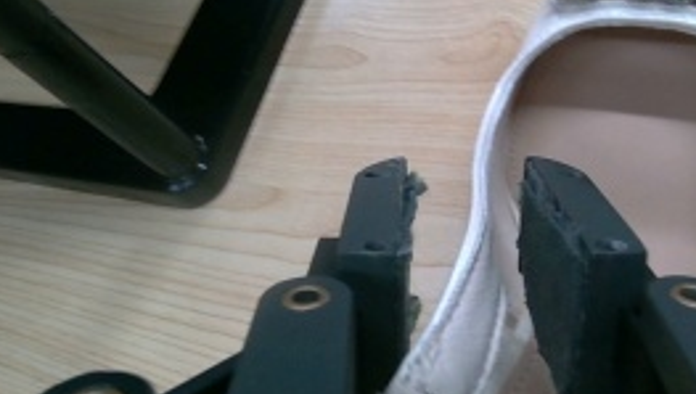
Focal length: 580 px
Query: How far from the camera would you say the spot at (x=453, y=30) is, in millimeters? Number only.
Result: 201
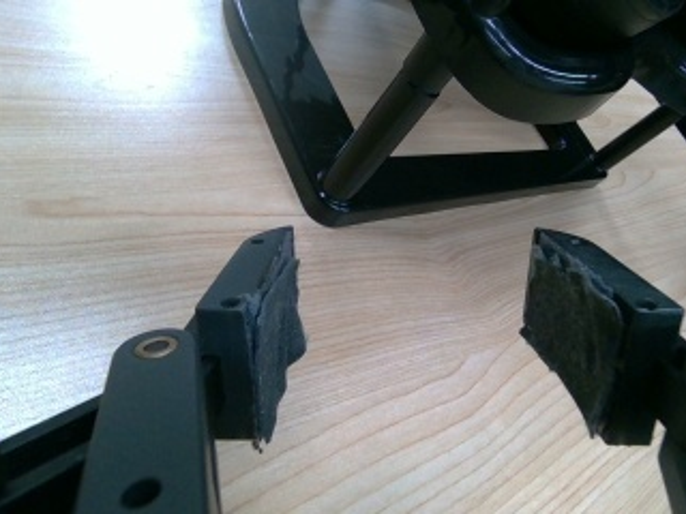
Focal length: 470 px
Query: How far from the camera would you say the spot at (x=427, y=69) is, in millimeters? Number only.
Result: 147
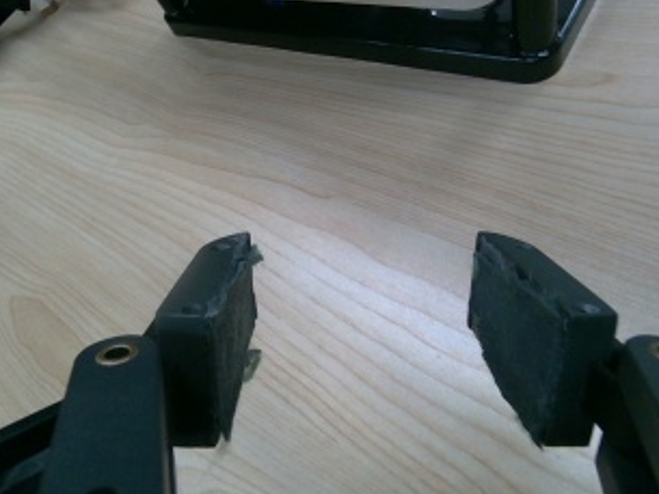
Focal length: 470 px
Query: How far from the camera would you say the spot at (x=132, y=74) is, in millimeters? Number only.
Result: 333
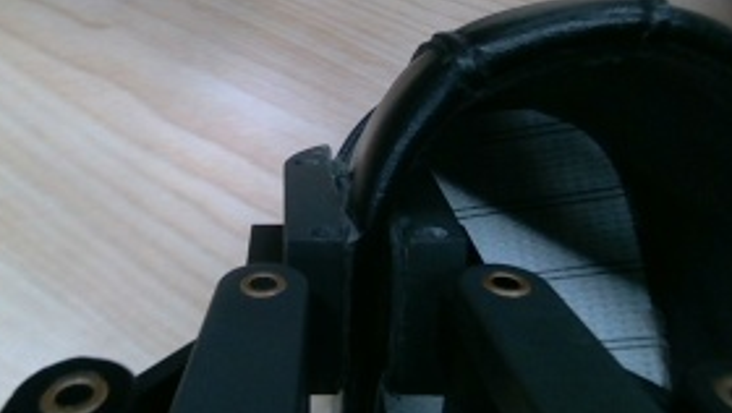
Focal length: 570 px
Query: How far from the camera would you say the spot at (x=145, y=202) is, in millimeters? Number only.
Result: 174
